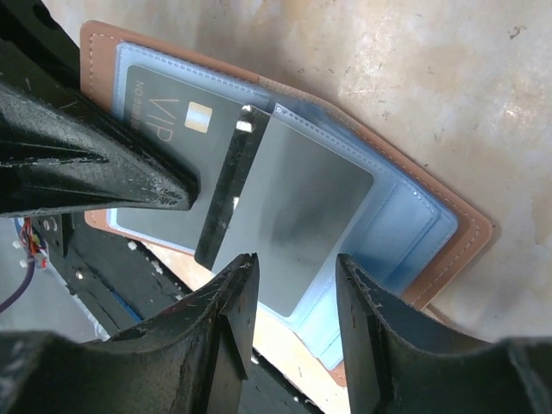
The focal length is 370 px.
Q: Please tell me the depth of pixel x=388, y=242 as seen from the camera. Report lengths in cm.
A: about 13.2 centimetres
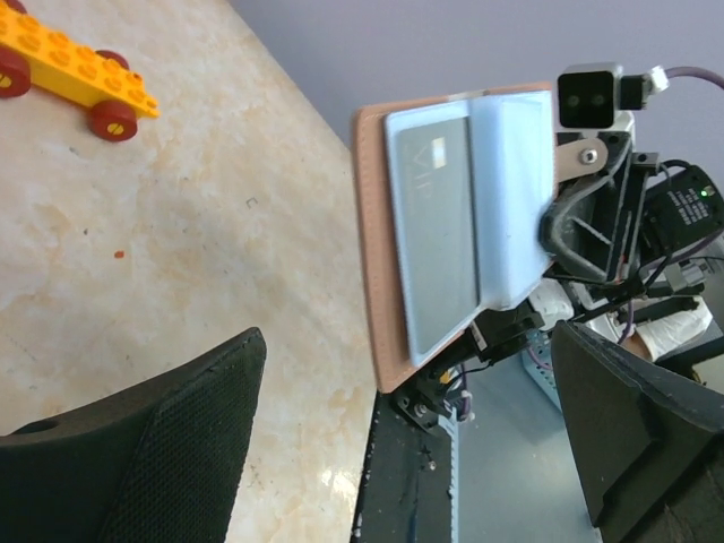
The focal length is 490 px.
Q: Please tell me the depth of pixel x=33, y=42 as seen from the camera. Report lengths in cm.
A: about 30.6 centimetres
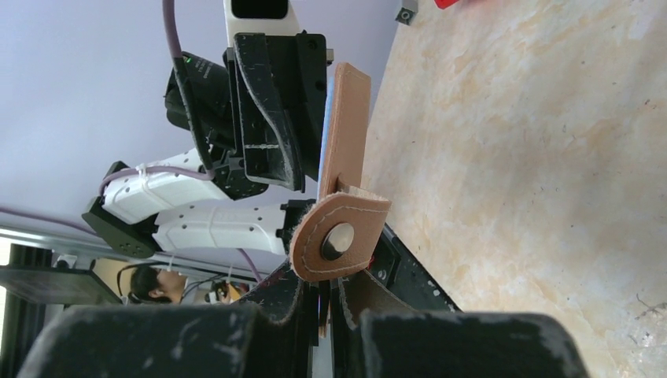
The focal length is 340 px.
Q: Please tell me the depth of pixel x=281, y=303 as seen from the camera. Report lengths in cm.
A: about 7.4 centimetres
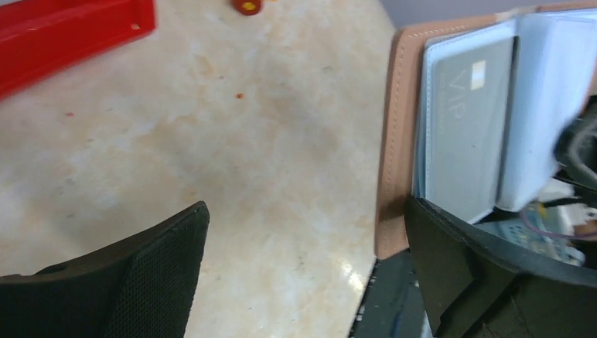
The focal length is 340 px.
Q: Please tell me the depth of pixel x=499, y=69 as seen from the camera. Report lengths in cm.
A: about 14.2 centimetres
